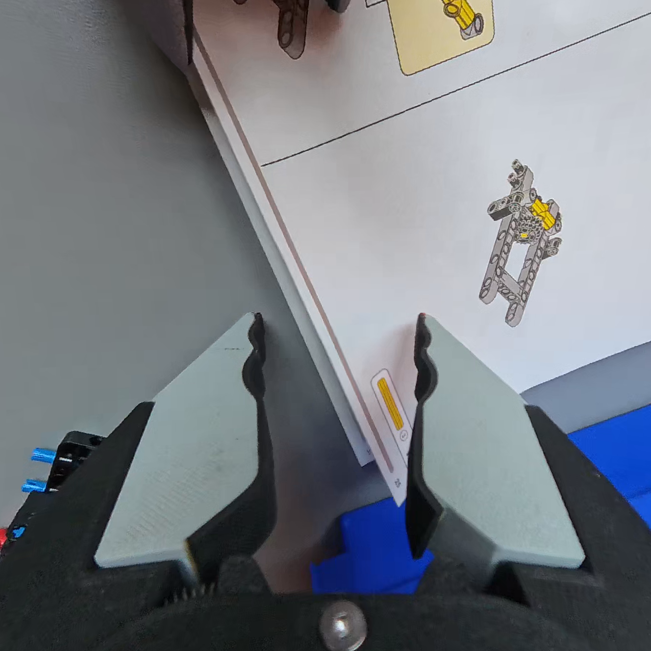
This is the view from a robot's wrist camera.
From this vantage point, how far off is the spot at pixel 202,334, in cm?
15.7 centimeters or so.
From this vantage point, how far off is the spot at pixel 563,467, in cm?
7.3 centimeters or so.
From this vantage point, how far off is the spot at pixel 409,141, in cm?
14.2 centimeters or so.
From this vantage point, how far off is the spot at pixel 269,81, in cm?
12.9 centimeters or so.
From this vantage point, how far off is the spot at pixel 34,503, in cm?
13.4 centimeters or so.
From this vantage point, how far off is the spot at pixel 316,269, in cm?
15.3 centimeters or so.
